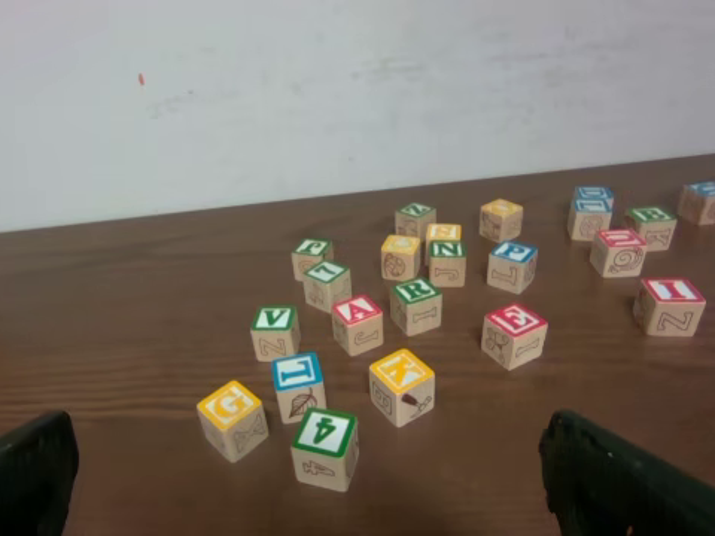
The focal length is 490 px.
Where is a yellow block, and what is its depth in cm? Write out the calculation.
Position in the image: (401, 371)
Edges: (382, 381), (419, 360)
Size in the image = sqrt((419 - 382)^2 + (381 - 360)^2) = 43 px
Actual size ≈ 2.7 cm
Depth = focal length * actual size / size in the image = 490 * 2.7 / 43 = 30.8 cm
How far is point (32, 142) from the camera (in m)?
0.58
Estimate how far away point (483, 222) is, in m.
0.48
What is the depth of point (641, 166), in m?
0.59
